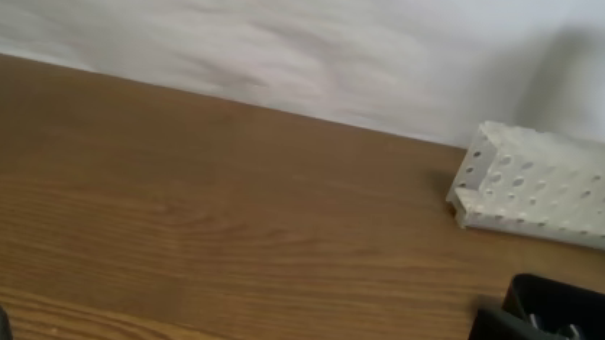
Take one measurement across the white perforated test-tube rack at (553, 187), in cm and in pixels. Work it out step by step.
True span ≈ 10.1 cm
Edge pixels: (557, 240), (576, 139)
Span in the image = √((576 − 557)² + (240 − 139)²) = 103 px
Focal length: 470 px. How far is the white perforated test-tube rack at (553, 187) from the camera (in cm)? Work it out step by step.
Depth = focal length × true span / span in the image = 470 × 10.1 / 103 = 46.1 cm
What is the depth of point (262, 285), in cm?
35.2
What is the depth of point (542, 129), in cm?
60.4
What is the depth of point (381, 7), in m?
0.560
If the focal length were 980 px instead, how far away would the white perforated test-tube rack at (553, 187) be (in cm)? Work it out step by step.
Depth = focal length × true span / span in the image = 980 × 10.1 / 103 = 96.1 cm
